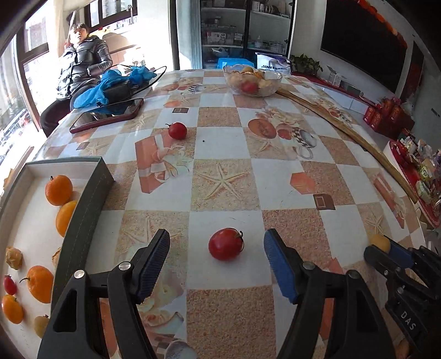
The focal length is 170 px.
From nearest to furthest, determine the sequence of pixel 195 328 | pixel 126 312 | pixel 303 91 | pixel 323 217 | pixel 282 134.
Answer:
1. pixel 126 312
2. pixel 195 328
3. pixel 323 217
4. pixel 282 134
5. pixel 303 91

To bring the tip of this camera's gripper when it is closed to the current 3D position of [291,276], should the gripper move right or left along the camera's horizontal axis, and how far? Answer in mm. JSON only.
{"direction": "right", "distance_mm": 36}

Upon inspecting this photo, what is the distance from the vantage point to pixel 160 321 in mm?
89

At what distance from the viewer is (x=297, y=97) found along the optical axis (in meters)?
0.31

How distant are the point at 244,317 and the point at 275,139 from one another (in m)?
0.21

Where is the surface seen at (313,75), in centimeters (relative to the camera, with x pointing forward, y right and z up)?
(149.6, 120.8, 140.4)

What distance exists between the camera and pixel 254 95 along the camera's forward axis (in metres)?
0.29

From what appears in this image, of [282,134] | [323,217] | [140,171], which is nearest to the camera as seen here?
[323,217]

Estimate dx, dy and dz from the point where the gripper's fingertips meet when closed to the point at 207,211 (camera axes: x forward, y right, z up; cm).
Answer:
(1.6, -0.8, 1.5)

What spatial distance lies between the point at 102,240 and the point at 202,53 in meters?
1.85

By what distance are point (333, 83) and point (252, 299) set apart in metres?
2.45

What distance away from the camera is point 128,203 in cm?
14.7

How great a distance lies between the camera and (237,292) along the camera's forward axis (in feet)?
0.35

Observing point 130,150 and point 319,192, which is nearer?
point 319,192

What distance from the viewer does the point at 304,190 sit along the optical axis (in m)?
0.16

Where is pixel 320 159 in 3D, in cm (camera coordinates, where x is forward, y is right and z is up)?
(19.3, 13.8, 3.9)

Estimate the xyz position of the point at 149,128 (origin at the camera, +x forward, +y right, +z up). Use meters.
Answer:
(0.221, -0.097, 0.086)

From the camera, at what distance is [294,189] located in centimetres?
16.4

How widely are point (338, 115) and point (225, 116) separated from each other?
0.915 ft

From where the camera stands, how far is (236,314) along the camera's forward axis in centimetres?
9.6

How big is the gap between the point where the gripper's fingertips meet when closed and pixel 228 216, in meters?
0.02

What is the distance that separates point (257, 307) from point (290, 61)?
5.921 ft

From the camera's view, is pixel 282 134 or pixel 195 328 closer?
pixel 195 328

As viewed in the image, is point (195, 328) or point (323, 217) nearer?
point (195, 328)

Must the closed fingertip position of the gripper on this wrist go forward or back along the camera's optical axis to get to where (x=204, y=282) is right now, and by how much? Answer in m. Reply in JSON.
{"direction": "back", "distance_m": 0.020}

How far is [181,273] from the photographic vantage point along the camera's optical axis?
113 mm

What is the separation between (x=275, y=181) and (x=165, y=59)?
145.5cm
